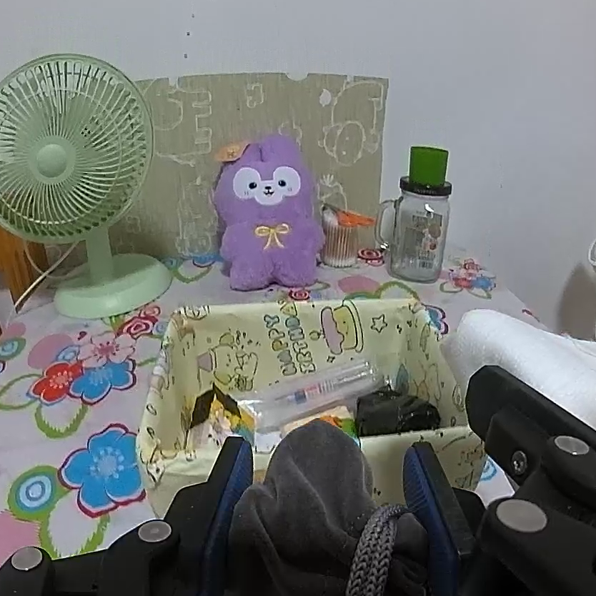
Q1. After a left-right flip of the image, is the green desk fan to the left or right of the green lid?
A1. right

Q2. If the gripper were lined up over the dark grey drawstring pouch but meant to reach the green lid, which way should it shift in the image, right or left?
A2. right

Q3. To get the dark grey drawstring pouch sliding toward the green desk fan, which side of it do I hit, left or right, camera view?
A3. right

